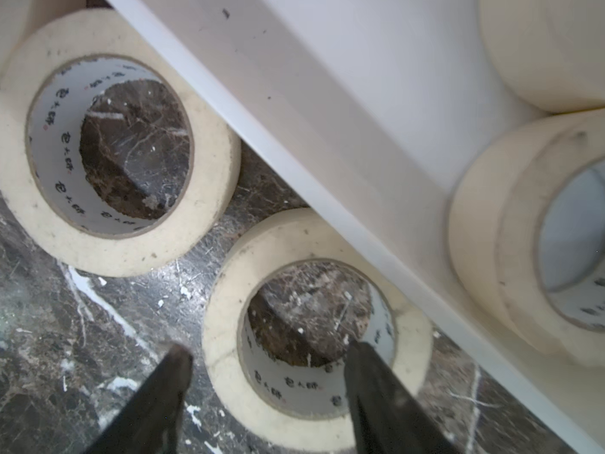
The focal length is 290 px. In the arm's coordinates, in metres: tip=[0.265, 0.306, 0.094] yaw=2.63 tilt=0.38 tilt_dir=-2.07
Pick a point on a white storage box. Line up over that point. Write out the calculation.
White storage box: pixel (321, 38)
Going straight down, the gripper lands at: (272, 270)
Gap right in the image ≈ 0.026 m
Gap up in the image ≈ 0.126 m
Image right, in the arm's axes = (cos(yaw), sin(yaw)) = (cos(2.63), sin(2.63)) = (-0.872, 0.490)
Image up, in the arm's axes = (-sin(yaw), cos(yaw)) = (-0.490, -0.872)
Move = gap right * image right + gap up * image up = 0.026 * (-0.872, 0.490) + 0.126 * (-0.490, -0.872) = (-0.084, -0.097) m
Goal = tip + move = (0.265, 0.306) + (-0.084, -0.097) = (0.181, 0.209) m
Length of the move = sqrt((-0.084)^2 + (-0.097)^2) = 0.128 m
Lined up already (within 0.02 m)? 0.128 >= 0.02, so no
